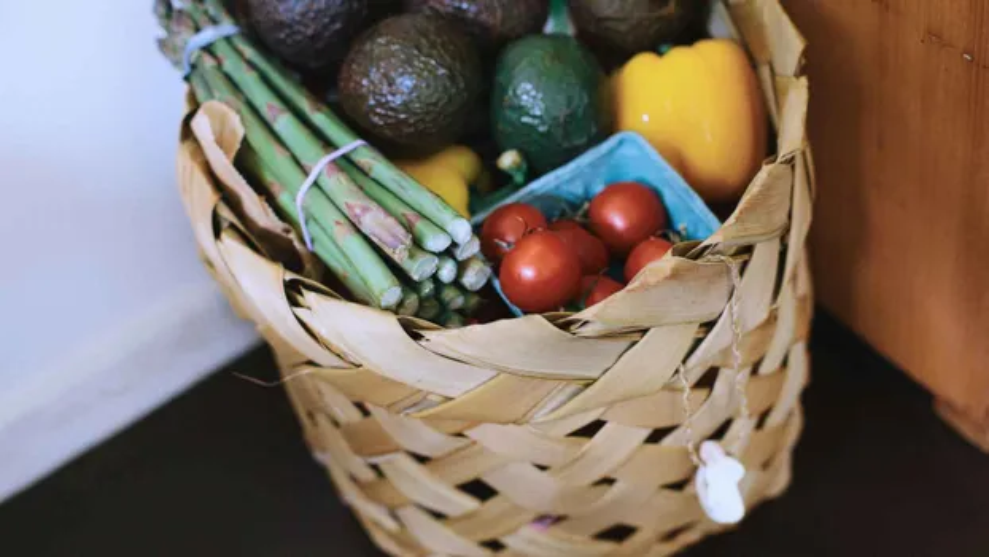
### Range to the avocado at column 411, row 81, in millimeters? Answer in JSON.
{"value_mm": 813}

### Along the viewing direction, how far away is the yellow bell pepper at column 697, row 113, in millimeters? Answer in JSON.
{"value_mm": 838}

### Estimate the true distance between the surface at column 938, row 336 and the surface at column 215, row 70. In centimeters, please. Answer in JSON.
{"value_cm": 42.9}

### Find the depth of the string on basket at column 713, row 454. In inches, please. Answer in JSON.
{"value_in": 31.3}

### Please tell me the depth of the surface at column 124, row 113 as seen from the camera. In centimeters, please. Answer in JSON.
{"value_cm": 96.3}

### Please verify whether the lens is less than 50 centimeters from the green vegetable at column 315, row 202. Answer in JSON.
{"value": false}

